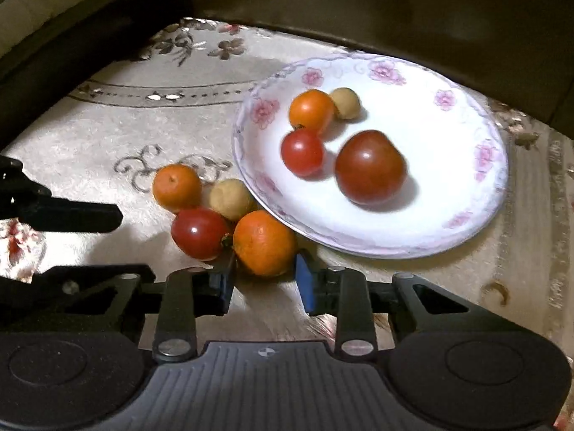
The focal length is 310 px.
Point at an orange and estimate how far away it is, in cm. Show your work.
Pixel: (265, 243)
Endpoints: (236, 225), (290, 266)
Size in the image = √((290 − 236)² + (266 − 225)²) = 68 px
Actual size ≈ 3.0 cm
Depth = focal length × actual size ÷ size in the image = 310 × 3.0 ÷ 68 = 13.7 cm
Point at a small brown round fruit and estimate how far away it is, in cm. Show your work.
Pixel: (370, 169)
Endpoints: (346, 142), (390, 197)
Size in the image = √((390 − 346)² + (197 − 142)²) = 70 px
Actual size ≈ 3.8 cm
Depth = focal length × actual size ÷ size in the image = 310 × 3.8 ÷ 70 = 16.8 cm
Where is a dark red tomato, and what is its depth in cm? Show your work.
Pixel: (302, 148)
Endpoints: (292, 132), (313, 174)
Size in the image = √((313 − 292)² + (174 − 132)²) = 47 px
Actual size ≈ 2.8 cm
Depth = focal length × actual size ÷ size in the image = 310 × 2.8 ÷ 47 = 18.5 cm
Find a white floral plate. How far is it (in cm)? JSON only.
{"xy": [449, 141], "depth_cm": 19.6}
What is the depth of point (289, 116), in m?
0.211
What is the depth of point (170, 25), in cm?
37.2
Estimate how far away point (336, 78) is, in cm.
24.2
